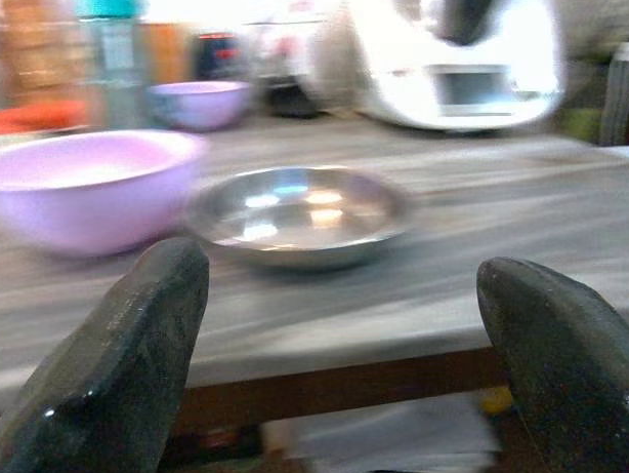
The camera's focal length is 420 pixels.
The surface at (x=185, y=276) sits 8 cm from the camera.
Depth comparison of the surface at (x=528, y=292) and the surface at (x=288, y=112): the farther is the surface at (x=288, y=112).
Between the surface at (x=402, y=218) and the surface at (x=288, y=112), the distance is 49 cm.
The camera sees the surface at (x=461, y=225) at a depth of 33 cm.
